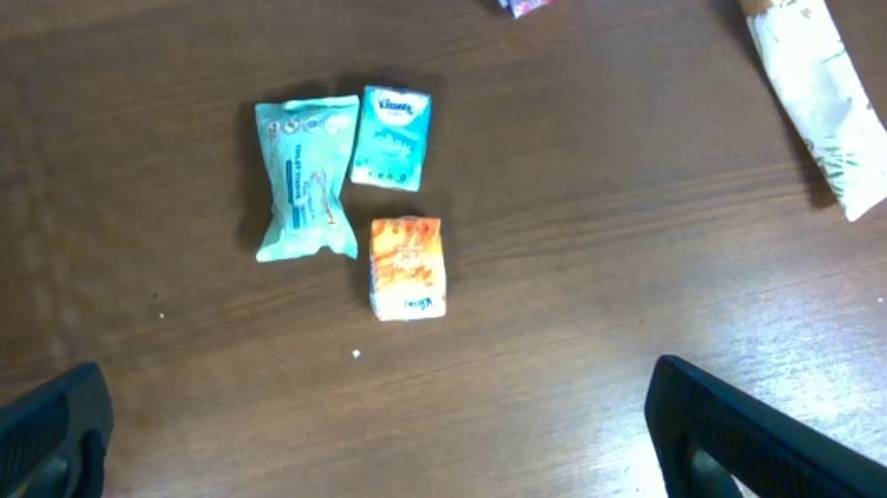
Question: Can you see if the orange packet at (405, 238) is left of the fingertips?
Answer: No.

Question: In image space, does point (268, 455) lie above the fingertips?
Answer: No.

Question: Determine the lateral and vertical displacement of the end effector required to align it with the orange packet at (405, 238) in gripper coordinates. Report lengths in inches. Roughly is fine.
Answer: Right by 1 in / down by 5 in.

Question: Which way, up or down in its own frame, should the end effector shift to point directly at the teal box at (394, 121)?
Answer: Down.

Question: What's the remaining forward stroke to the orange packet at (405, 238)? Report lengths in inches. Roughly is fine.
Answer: 11 in.

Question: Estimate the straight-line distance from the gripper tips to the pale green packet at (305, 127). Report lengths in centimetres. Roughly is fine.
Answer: 32 cm.

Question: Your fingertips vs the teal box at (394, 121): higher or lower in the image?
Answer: Lower.

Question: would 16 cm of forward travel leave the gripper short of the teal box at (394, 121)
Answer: Yes.

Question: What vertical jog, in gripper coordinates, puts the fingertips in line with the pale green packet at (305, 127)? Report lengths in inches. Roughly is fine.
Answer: Down by 2 in.

